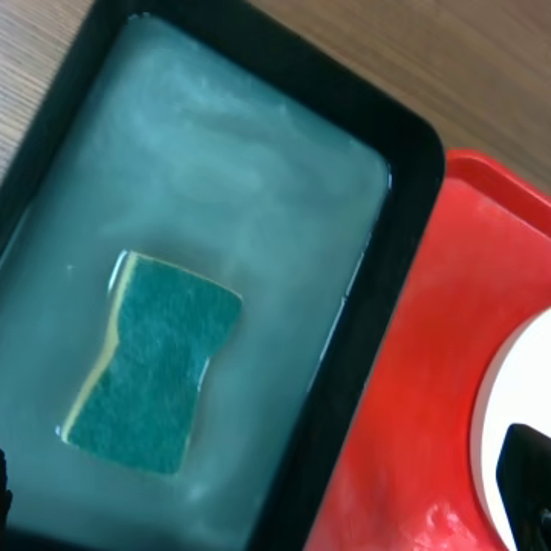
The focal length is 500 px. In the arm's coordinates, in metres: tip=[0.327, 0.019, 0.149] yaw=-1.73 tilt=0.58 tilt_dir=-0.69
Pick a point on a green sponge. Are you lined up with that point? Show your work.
Green sponge: pixel (175, 312)
Where the gripper would land: (153, 362)
Error right in the picture ≈ 0.010 m
Error up in the picture ≈ 0.023 m
Picture right, in the arm's axes = (cos(yaw), sin(yaw)) = (cos(-1.73), sin(-1.73)) = (-0.159, -0.987)
Picture up, in the arm's axes = (-sin(yaw), cos(yaw)) = (0.987, -0.159)
Move = error right · picture right + error up · picture up = 0.010 · (-0.159, -0.987) + 0.023 · (0.987, -0.159) = (0.021, -0.014) m
New position = tip + move = (0.327, 0.019) + (0.021, -0.014) = (0.348, 0.005) m
Length of the move = √(0.021² + (-0.014)²) = 0.025 m
Lined up (within 0.02 m)? 0.025 ≥ 0.02, so no
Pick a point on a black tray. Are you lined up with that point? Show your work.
Black tray: pixel (225, 23)
Where the gripper would land: (153, 362)
Error right in the picture ≈ 0.032 m
Error up in the picture ≈ 0.162 m
Picture right, in the arm's axes = (cos(yaw), sin(yaw)) = (cos(-1.73), sin(-1.73)) = (-0.159, -0.987)
Picture up, in the arm's axes = (-sin(yaw), cos(yaw)) = (0.987, -0.159)
Move = error right · picture right + error up · picture up = 0.032 · (-0.159, -0.987) + 0.162 · (0.987, -0.159) = (0.155, -0.057) m
New position = tip + move = (0.327, 0.019) + (0.155, -0.057) = (0.482, -0.038) m
Length of the move = √(0.155² + (-0.057)²) = 0.165 m
Lined up (within 0.02 m)? 0.165 ≥ 0.02, so no
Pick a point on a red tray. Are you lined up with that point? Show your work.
Red tray: pixel (511, 254)
Where the gripper would land: (153, 362)
Error right in the picture ≈ 0.235 m
Error up in the picture ≈ 0.059 m
Picture right, in the arm's axes = (cos(yaw), sin(yaw)) = (cos(-1.73), sin(-1.73)) = (-0.159, -0.987)
Picture up, in the arm's axes = (-sin(yaw), cos(yaw)) = (0.987, -0.159)
Move = error right · picture right + error up · picture up = 0.235 · (-0.159, -0.987) + 0.059 · (0.987, -0.159) = (0.021, -0.241) m
New position = tip + move = (0.327, 0.019) + (0.021, -0.241) = (0.348, -0.222) m
Length of the move = √(0.021² + (-0.241)²) = 0.242 m
Lined up (within 0.02 m)? 0.242 ≥ 0.02, so no
